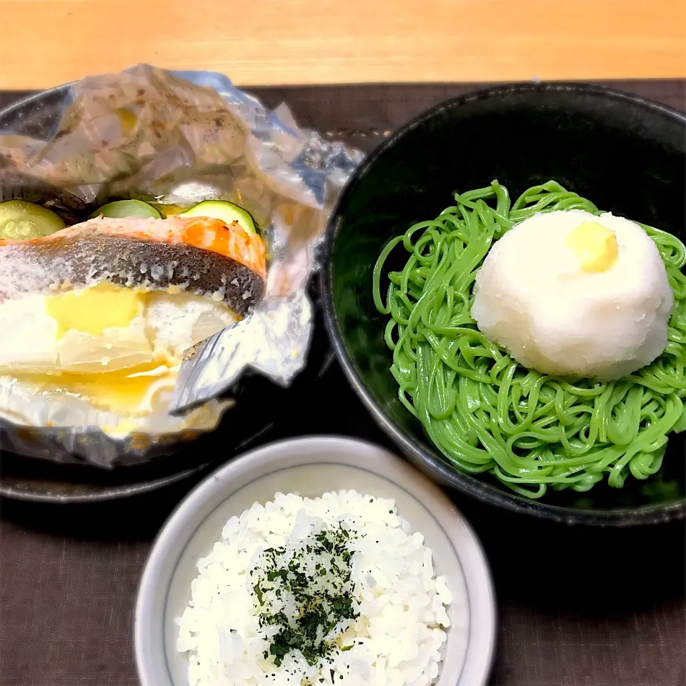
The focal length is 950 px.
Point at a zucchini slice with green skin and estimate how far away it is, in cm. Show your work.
Pixel: (223, 214)
Edge pixels: (181, 212), (254, 221)
Size in pixels = sqrt((254 - 181)^2 + (221 - 212)^2) = 74 px
Physical size ≈ 2.7 cm
Depth = focal length * physical size / size in pixels = 950 * 2.7 / 74 = 34.7 cm
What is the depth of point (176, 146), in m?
0.353
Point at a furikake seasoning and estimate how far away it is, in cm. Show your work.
Pixel: (307, 595)
Edge pixels: (280, 665), (324, 528)
Size in pixels = sqrt((324 - 280)^2 + (665 - 528)^2) = 144 px
Physical size ≈ 4.2 cm
Depth = focal length * physical size / size in pixels = 950 * 4.2 / 144 = 27.7 cm
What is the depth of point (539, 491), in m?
0.287
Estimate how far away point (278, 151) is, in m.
0.334
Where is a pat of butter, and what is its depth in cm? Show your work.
Pixel: (95, 309)
Edge pixels: (48, 314), (142, 303)
Size in pixels = sqrt((142 - 48)^2 + (314 - 303)^2) = 95 px
Physical size ≈ 3.2 cm
Depth = focal length * physical size / size in pixels = 950 * 3.2 / 95 = 32.0 cm
